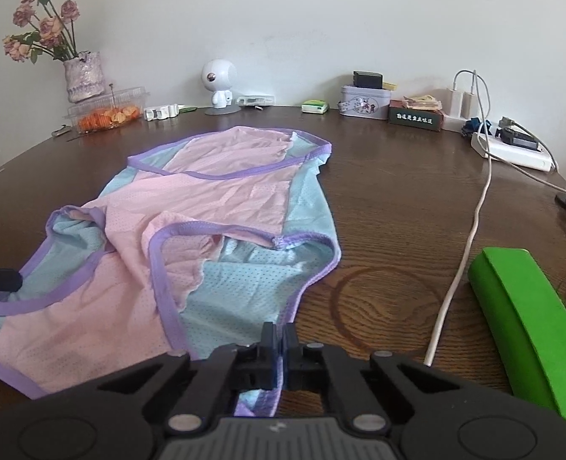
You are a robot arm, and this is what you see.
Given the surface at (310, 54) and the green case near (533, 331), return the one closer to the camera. The green case near (533, 331) is nearer the lens.
